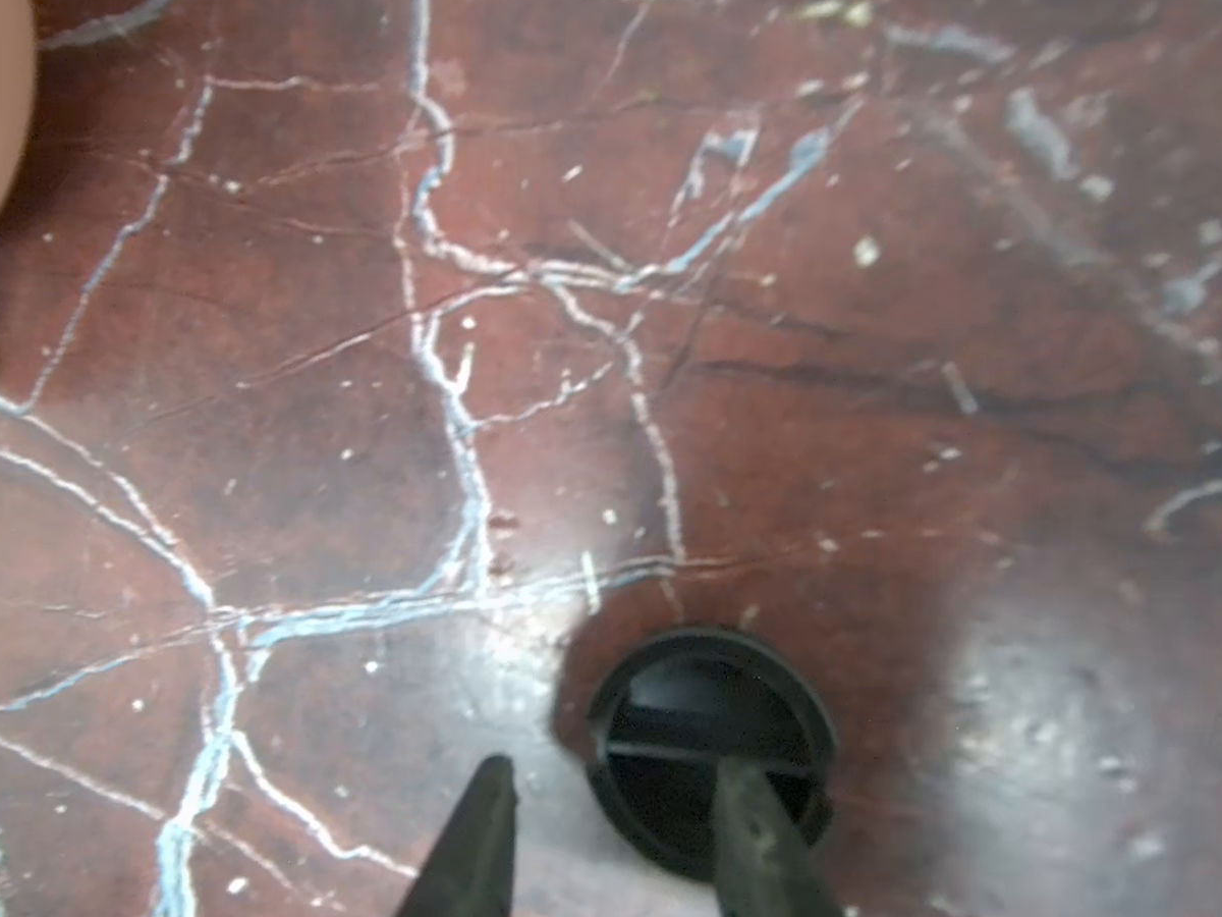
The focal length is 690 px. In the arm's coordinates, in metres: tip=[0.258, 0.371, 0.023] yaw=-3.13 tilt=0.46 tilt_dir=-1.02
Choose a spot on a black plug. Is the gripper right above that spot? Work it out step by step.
Black plug: pixel (709, 700)
Spot straight below the gripper: (629, 761)
Error right in the picture ≈ 0.012 m
Error up in the picture ≈ 0.010 m
Picture right, in the arm's axes = (cos(yaw), sin(yaw)) = (cos(-3.13), sin(-3.13)) = (-1.000, -0.012)
Picture up, in the arm's axes = (-sin(yaw), cos(yaw)) = (0.012, -1.000)
Move = error right × picture right + error up × picture up = 0.012 × (-1.000, -0.012) + 0.010 × (0.012, -1.000) = (-0.012, -0.010) m
Goal = tip + move = (0.258, 0.371) + (-0.012, -0.010) = (0.246, 0.361) m
Distance to move = √((-0.012)² + (-0.010)²) = 0.016 m
Lined up (within 0.02 m)? 0.016 < 0.02, so yes
